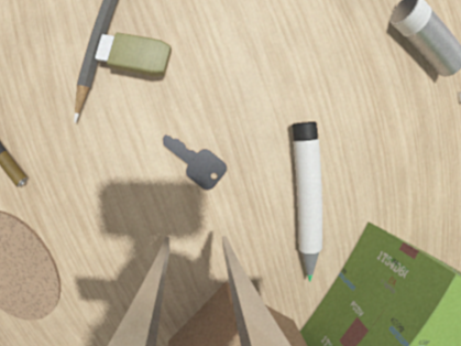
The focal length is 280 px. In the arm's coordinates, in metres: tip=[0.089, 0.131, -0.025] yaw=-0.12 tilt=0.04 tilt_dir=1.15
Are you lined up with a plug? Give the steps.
Plug: at (134, 54)
Where the gripper would land: (194, 218)
Error right in the image ≈ -0.033 m
Error up in the image ≈ 0.097 m
Image right, in the arm's axes = (cos(yaw), sin(yaw)) = (cos(-0.12), sin(-0.12)) = (0.993, -0.120)
Image up, in the arm's axes = (-sin(yaw), cos(yaw)) = (0.120, 0.993)
Move = error right * image right + error up * image up = -0.033 * (0.993, -0.120) + 0.097 * (0.120, 0.993) = (-0.021, 0.100) m
Target = tip + move = (0.089, 0.131) + (-0.021, 0.100) = (0.068, 0.231) m
Length of the move = sqrt((-0.021)^2 + 0.100^2) = 0.102 m
Lined up (within 0.02 m)? 0.102 >= 0.02, so no
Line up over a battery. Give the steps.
Battery: at (4, 159)
Where the gripper would land: (194, 218)
Error right in the image ≈ -0.125 m
Error up in the image ≈ 0.041 m
Image right, in the arm's axes = (cos(yaw), sin(yaw)) = (cos(-0.12), sin(-0.12)) = (0.993, -0.120)
Image up, in the arm's axes = (-sin(yaw), cos(yaw)) = (0.120, 0.993)
Move = error right * image right + error up * image up = -0.125 * (0.993, -0.120) + 0.041 * (0.120, 0.993) = (-0.119, 0.056) m
Target = tip + move = (0.089, 0.131) + (-0.119, 0.056) = (-0.030, 0.187) m
Length of the move = sqrt((-0.119)^2 + 0.056^2) = 0.132 m
Lined up to begin with (within 0.02 m)? 0.132 >= 0.02, so no
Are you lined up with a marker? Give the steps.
Marker: at (308, 192)
Where the gripper would land: (194, 218)
Error right in the image ≈ 0.066 m
Error up in the image ≈ 0.018 m
Image right, in the arm's axes = (cos(yaw), sin(yaw)) = (cos(-0.12), sin(-0.12)) = (0.993, -0.120)
Image up, in the arm's axes = (-sin(yaw), cos(yaw)) = (0.120, 0.993)
Move = error right * image right + error up * image up = 0.066 * (0.993, -0.120) + 0.018 * (0.120, 0.993) = (0.068, 0.010) m
Target = tip + move = (0.089, 0.131) + (0.068, 0.010) = (0.157, 0.141) m
Length of the move = sqrt(0.068^2 + 0.010^2) = 0.069 m
Lined up (within 0.02 m)? 0.069 >= 0.02, so no
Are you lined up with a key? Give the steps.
Key: at (197, 163)
Where the gripper would land: (194, 218)
Error right in the image ≈ 0.002 m
Error up in the image ≈ 0.034 m
Image right, in the arm's axes = (cos(yaw), sin(yaw)) = (cos(-0.12), sin(-0.12)) = (0.993, -0.120)
Image up, in the arm's axes = (-sin(yaw), cos(yaw)) = (0.120, 0.993)
Move = error right * image right + error up * image up = 0.002 * (0.993, -0.120) + 0.034 * (0.120, 0.993) = (0.006, 0.034) m
Target = tip + move = (0.089, 0.131) + (0.006, 0.034) = (0.095, 0.165) m
Length of the move = sqrt(0.006^2 + 0.034^2) = 0.035 m
Lined up (within 0.02 m)? 0.035 >= 0.02, so no
